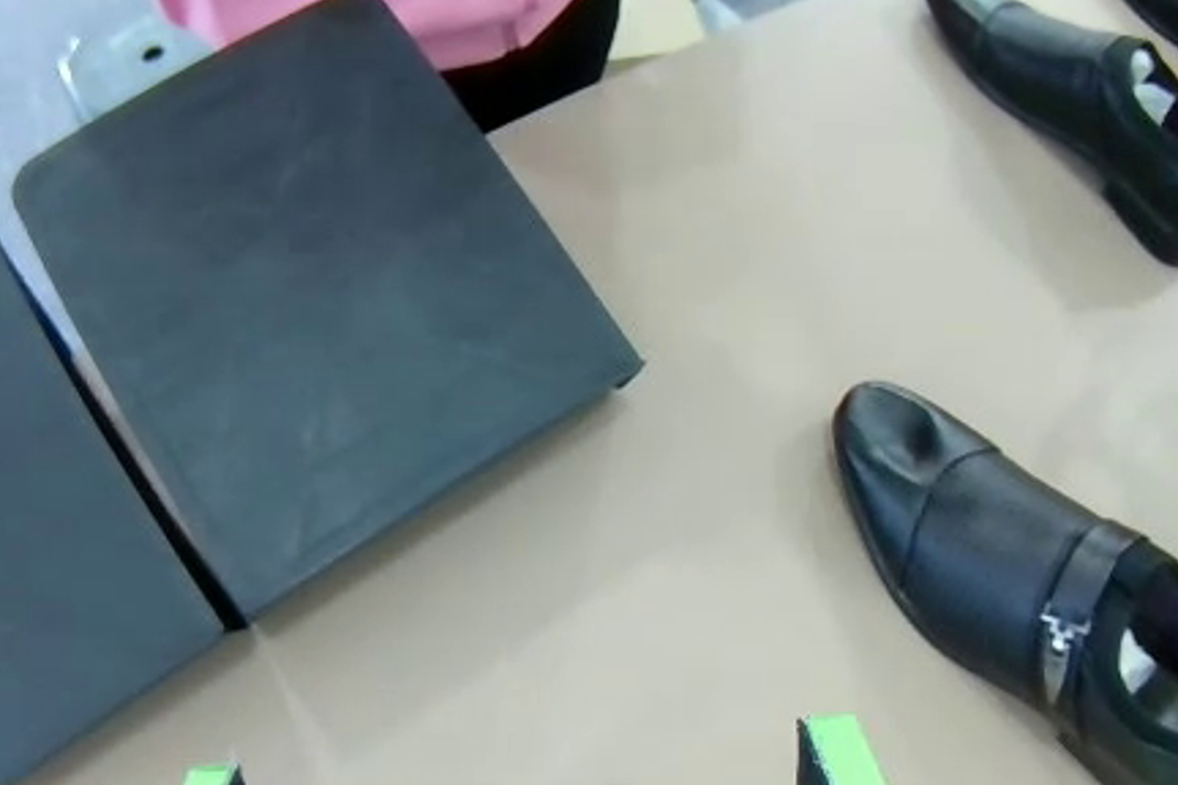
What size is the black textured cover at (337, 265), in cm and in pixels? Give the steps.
Physical size ~ 21.1 cm
Opposite edges: (119, 402), (498, 164)
Size in the image = sqrt((498 - 119)**2 + (402 - 164)**2) = 448 px
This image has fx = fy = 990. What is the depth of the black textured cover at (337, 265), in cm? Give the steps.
Distance from the camera = focal length * physical size / size in the image = 990 * 21.1 / 448 = 46.6 cm
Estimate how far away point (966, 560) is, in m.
0.426
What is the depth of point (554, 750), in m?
0.450
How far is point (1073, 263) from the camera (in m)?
0.538
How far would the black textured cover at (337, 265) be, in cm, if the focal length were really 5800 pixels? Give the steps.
Distance from the camera = focal length * physical size / size in the image = 5800 * 21.1 / 448 = 273.2 cm
